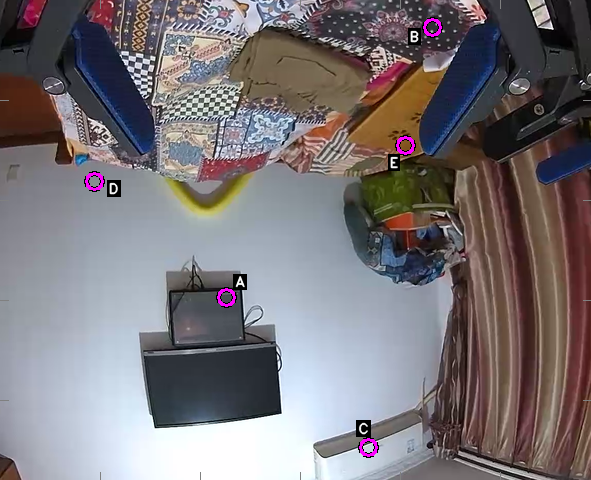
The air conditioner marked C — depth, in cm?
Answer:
Seen from the camera, the air conditioner marked C lies at a depth of 169 centimeters.
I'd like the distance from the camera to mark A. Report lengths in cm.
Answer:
The distance between the lens and mark A is 161 centimeters.
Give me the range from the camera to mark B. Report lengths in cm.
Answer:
The distance from the camera to mark B is 42 centimeters.
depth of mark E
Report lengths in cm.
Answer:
In this image, the depth of mark E is roughly 111 centimeters.
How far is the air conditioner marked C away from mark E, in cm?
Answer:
The air conditioner marked C and mark E are 178 centimeters apart.
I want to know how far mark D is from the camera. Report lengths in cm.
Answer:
The range from the camera to mark D is 151 centimeters.
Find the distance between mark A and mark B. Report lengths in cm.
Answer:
From mark A to mark B it is 149 centimeters.
